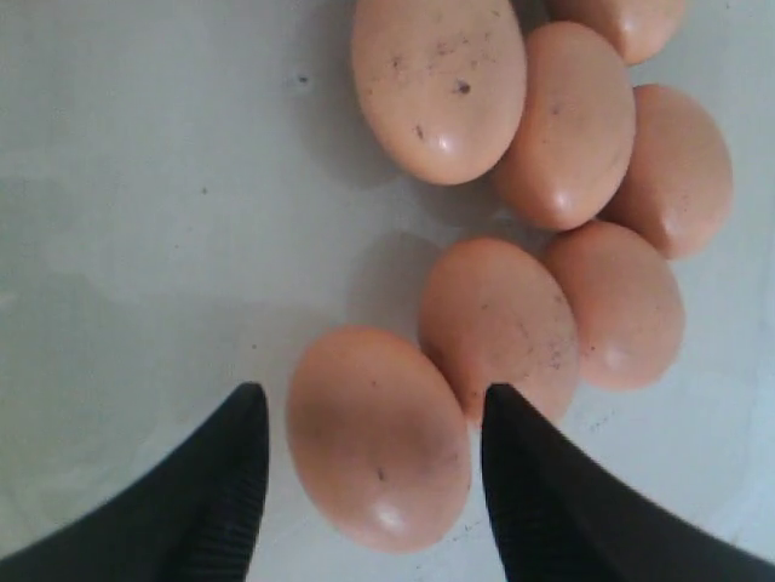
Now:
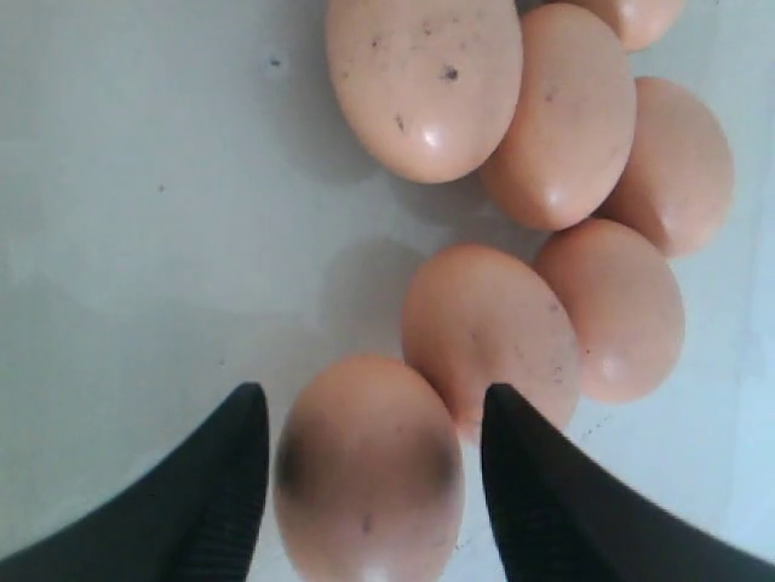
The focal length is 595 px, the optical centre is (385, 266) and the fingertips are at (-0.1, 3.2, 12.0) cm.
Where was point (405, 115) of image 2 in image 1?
[423, 125]
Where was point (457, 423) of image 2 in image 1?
[463, 404]
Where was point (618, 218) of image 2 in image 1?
[620, 221]
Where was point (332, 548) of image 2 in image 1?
[346, 493]
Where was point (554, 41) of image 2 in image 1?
[558, 59]
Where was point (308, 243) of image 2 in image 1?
[333, 239]
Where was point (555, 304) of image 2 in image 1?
[559, 296]
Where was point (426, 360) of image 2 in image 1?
[437, 345]
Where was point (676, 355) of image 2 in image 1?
[676, 350]
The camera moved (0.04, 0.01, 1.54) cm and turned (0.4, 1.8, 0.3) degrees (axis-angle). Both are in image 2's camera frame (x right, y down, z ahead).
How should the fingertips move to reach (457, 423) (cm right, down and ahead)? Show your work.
Same point in image 1: (463, 404)
Lens distortion: small
With the camera's turn undone = (463, 404) rotated by (-0.4, -1.8, -0.3) degrees = (445, 408)
Parallax in y = 408 - 423 = -15 px
Pixels from centre = 408 - 266 = 142 px
Depth = (focal length * move down - pixels from centre * move ahead) / parallax = (595 * 0.01 - 142 * 1.54) / (-15) = (5.95 - 218.68) / (-15) = -212.73 / (-15) = 14.2 cm
Right of the camera = (x - centre x) * depth / focal length = (457 - 385) * 14.2 / 595 = 1.7 cm
Down from the camera = (y - centre y) * depth / focal length = (423 - 266) * 14.2 / 595 = 3.7 cm
Offset = (right, down, depth) - fingertips = (1.7, 3.7, 14.2) - (-0.1, 3.2, 12.0) = (1.8, 0.5, 2.2) cm
Between the fingers? no
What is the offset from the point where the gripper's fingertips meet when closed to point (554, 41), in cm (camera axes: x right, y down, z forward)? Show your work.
Same point in image 1: (558, 59)
Lens distortion: small
With the camera's turn undone = (558, 59) rotated by (-0.4, -1.8, -0.3) degrees = (536, 65)
Parallax in y = 65 - 41 = 24 px
Pixels from centre = 65 - 266 = -201 px
Depth = (focal length * move down - pixels from centre * move ahead) / parallax = (595 * 0.01 - (-201) * 1.54) / 24 = (5.95 - (-309.54)) / 24 = 315.49 / 24 = 13.1 cm
Right of the camera = (x - centre x) * depth / focal length = (554 - 385) * 13.1 / 595 = 3.7 cm
Down from the camera = (y - centre y) * depth / focal length = (41 - 266) * 13.1 / 595 = -5.0 cm
Offset = (right, down, depth) - fingertips = (3.7, -5.0, 13.1) - (-0.1, 3.2, 12.0) = (3.8, -8.2, 1.1) cm
Between the fingers? no
